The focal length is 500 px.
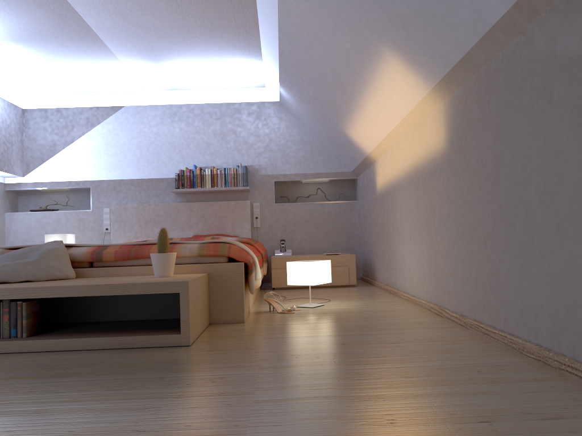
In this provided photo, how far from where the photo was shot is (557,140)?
1.71 m

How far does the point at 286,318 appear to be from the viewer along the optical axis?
312 centimetres

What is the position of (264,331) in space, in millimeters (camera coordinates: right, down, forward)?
(-145, 608, 2702)

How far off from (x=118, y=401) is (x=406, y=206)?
272cm

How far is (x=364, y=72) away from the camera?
3423mm

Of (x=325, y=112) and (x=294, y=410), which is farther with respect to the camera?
(x=325, y=112)

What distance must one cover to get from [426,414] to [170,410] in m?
0.71

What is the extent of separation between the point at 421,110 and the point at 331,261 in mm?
2273

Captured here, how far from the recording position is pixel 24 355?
2.30 meters

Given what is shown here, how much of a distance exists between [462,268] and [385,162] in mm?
2000

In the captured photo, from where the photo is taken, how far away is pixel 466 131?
2.53 meters

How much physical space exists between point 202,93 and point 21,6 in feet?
8.03

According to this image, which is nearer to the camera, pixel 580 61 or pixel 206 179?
pixel 580 61

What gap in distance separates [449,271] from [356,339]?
81 centimetres

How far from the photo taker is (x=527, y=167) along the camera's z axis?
1929mm

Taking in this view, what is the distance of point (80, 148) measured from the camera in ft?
19.9

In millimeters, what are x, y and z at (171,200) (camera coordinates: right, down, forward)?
(-1433, -209, 6067)

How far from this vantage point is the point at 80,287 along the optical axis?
2.37 m

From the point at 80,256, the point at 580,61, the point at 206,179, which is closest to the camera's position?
the point at 580,61

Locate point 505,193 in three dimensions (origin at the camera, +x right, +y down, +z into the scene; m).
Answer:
(0.90, -0.10, 2.12)

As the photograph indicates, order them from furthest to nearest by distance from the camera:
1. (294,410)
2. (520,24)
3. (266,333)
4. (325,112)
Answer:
(325,112) → (266,333) → (520,24) → (294,410)

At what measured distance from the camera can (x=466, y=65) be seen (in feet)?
7.87

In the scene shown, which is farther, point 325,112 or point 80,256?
point 325,112
